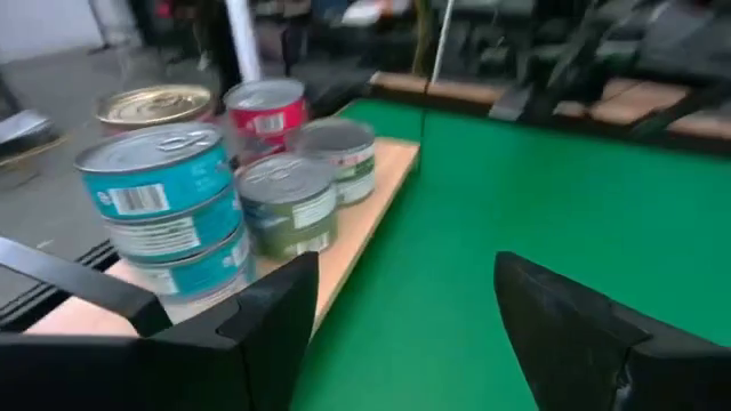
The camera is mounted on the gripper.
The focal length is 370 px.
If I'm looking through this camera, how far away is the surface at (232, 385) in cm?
6 cm or so.

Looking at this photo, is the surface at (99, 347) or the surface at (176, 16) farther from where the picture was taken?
That's the surface at (176, 16).

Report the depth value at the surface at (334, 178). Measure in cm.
33 cm from the camera.

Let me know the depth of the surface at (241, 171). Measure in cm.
The camera is 34 cm from the surface at (241, 171).

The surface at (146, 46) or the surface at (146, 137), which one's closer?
The surface at (146, 137) is closer.

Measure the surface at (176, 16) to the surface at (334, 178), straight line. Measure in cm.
They're about 256 cm apart.

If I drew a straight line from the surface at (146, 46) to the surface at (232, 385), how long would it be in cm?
Around 445 cm.

